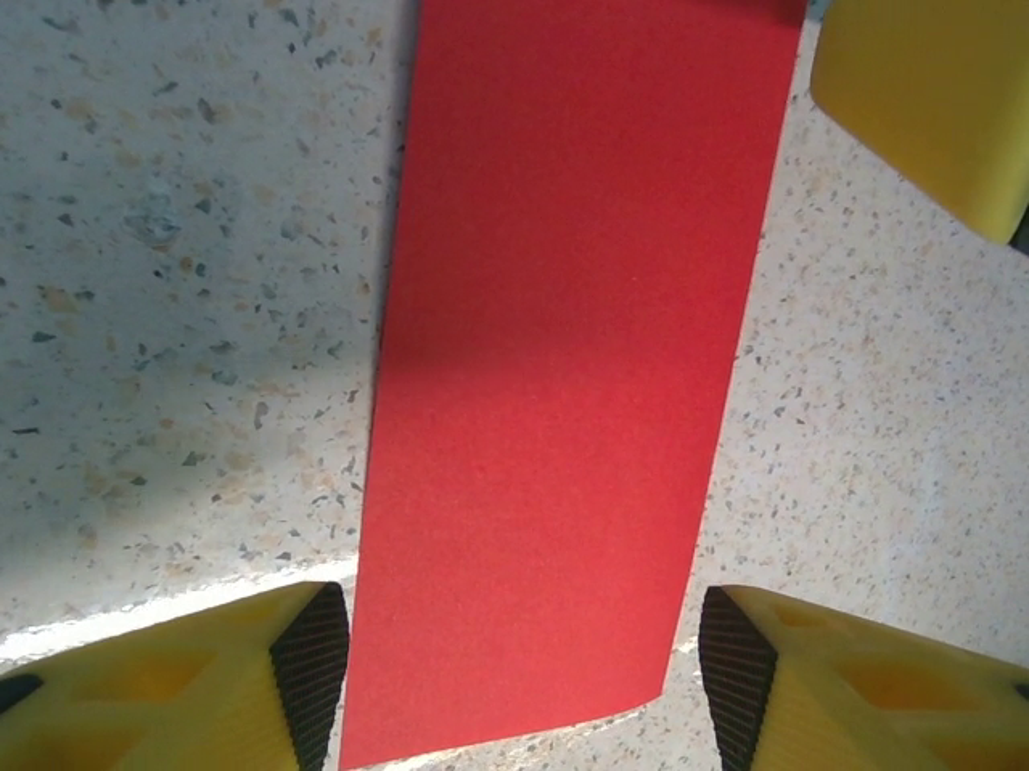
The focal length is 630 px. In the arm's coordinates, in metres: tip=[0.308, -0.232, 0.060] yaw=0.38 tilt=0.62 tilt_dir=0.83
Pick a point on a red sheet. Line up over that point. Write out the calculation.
Red sheet: at (563, 370)
Going straight down, the gripper lands at: (403, 504)
Gap right in the image ≈ 0.040 m
Gap up in the image ≈ 0.025 m
Image right, in the arm's axes = (cos(yaw), sin(yaw)) = (cos(0.38), sin(0.38)) = (0.929, 0.371)
Image up, in the arm's axes = (-sin(yaw), cos(yaw)) = (-0.371, 0.929)
Move = gap right × image right + gap up × image up = 0.040 × (0.929, 0.371) + 0.025 × (-0.371, 0.929) = (0.028, 0.038) m
Goal = tip + move = (0.308, -0.232) + (0.028, 0.038) = (0.336, -0.194) m
Length of the move = √(0.028² + 0.038²) = 0.047 m
Lined up already (within 0.02 m)? 0.047 ≥ 0.02, so no
